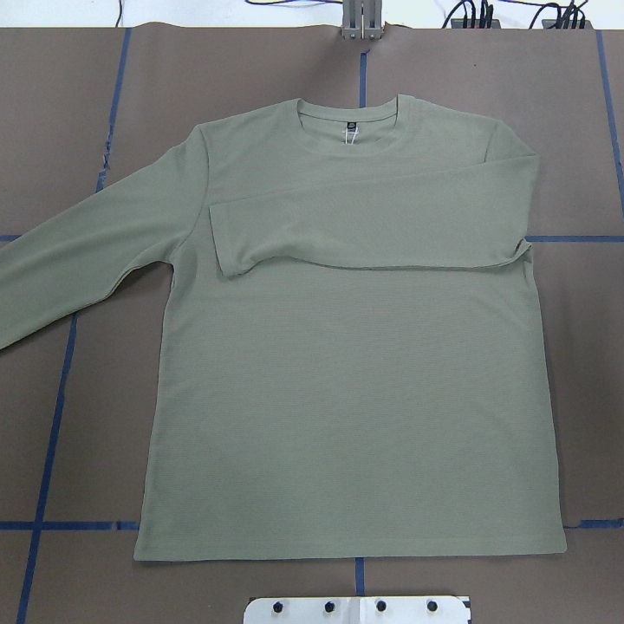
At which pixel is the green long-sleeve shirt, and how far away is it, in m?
(346, 347), 0.835 m
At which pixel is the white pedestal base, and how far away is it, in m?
(258, 610), 0.710 m
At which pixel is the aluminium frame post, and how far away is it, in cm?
(361, 19), 99.4 cm
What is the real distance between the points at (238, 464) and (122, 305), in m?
0.286
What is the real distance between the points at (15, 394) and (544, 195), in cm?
80.4
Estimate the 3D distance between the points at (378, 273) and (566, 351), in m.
0.286
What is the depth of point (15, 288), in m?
0.861
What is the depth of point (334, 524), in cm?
75.1
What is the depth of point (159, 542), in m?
0.738
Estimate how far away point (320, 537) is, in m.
0.746
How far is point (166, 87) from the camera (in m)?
0.988
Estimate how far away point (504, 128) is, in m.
0.958
